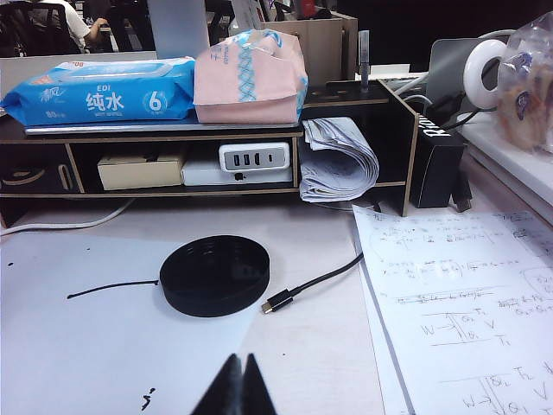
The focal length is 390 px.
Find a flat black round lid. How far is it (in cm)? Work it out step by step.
Location: (214, 275)
Opposite edges: (161, 284), (268, 269)
Size in pixels = √((268 − 161)² + (284 − 269)²) = 108 px
Real size ≈ 9.6 cm
Distance = focal length × real size ÷ size in pixels = 390 × 9.6 ÷ 108 = 34.7 cm
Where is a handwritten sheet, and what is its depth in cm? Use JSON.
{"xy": [467, 303], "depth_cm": 33.1}
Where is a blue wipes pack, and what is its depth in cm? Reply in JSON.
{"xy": [99, 91], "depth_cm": 40.9}
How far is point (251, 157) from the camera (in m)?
0.432
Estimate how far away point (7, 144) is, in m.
0.424
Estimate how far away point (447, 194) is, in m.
0.472
